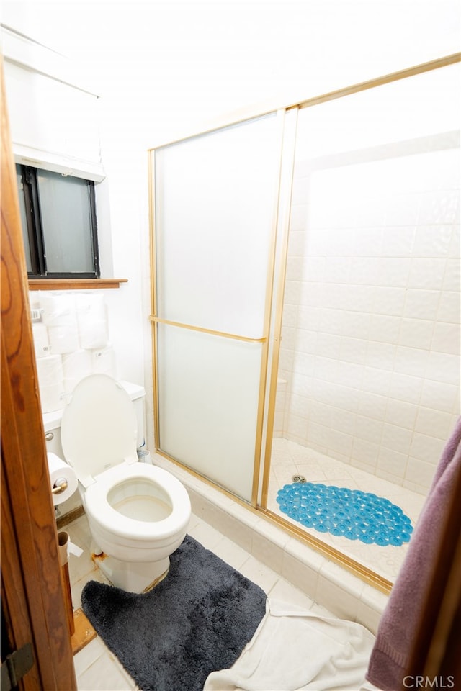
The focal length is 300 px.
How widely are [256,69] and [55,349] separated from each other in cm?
151

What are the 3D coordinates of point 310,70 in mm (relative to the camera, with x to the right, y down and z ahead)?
(281, -965, 1048)

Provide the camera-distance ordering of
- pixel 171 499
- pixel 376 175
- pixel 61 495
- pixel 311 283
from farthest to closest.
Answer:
pixel 311 283 → pixel 376 175 → pixel 171 499 → pixel 61 495

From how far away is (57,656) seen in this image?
68cm

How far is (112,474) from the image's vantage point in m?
1.34

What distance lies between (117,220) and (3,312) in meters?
1.29

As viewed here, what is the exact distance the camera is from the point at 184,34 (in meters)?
1.38

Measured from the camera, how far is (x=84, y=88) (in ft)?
4.44

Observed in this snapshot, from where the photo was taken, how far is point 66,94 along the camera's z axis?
4.34 feet

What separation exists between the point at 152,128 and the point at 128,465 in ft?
5.60

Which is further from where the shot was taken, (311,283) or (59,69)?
(311,283)

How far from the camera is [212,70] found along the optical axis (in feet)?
4.46

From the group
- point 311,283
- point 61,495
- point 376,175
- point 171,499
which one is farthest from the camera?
point 311,283

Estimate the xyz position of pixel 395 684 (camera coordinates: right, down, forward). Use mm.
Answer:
(331, 679, 599)

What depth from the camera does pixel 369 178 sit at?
173 centimetres

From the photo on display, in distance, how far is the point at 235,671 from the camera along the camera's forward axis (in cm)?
99

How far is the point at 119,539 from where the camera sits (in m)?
1.05

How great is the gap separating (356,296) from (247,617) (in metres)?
1.70

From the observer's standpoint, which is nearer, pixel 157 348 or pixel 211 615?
pixel 211 615

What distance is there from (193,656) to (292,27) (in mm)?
2443

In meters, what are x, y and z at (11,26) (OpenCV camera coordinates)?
(-0.82, -1.19, 1.12)

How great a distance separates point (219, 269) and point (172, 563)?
1399 millimetres

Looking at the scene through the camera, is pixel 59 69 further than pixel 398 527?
No
